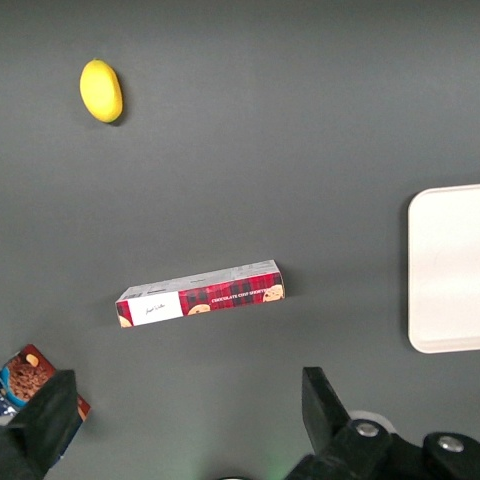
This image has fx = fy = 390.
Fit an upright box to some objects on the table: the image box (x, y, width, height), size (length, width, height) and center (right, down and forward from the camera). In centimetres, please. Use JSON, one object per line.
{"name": "red cookie box", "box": [116, 260, 169, 68], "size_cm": [23.3, 4.7, 8.6], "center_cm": [-5.8, 7.3, 58.0]}

